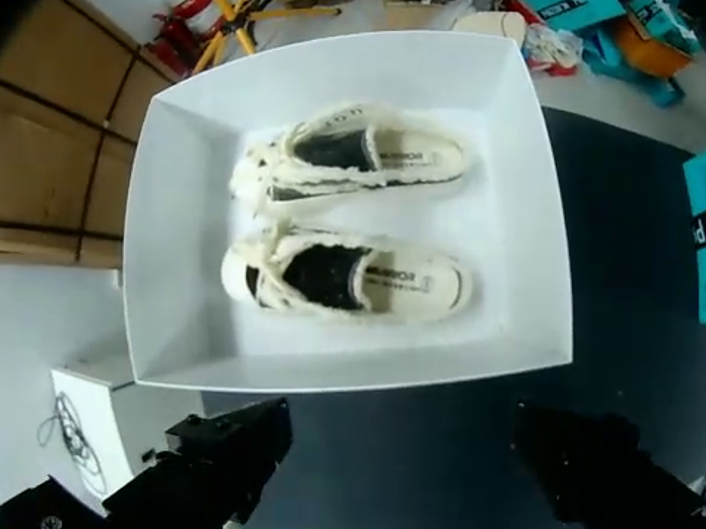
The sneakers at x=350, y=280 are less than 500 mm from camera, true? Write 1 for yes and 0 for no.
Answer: 1
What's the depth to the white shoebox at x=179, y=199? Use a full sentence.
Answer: The camera sees the white shoebox at x=179, y=199 at a depth of 308 mm.
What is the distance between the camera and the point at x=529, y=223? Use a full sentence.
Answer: The point at x=529, y=223 lies at roughly 245 mm from the camera.
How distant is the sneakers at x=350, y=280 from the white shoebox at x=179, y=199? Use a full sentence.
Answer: From the white shoebox at x=179, y=199 to the sneakers at x=350, y=280 it is 216 mm.
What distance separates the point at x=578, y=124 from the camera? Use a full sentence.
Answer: The image puts the point at x=578, y=124 at a depth of 325 mm.
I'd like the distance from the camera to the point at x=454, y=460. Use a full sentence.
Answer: The distance from the camera to the point at x=454, y=460 is 311 mm.
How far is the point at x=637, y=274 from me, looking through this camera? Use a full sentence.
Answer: Looking through the camera, the point at x=637, y=274 is about 293 mm away.
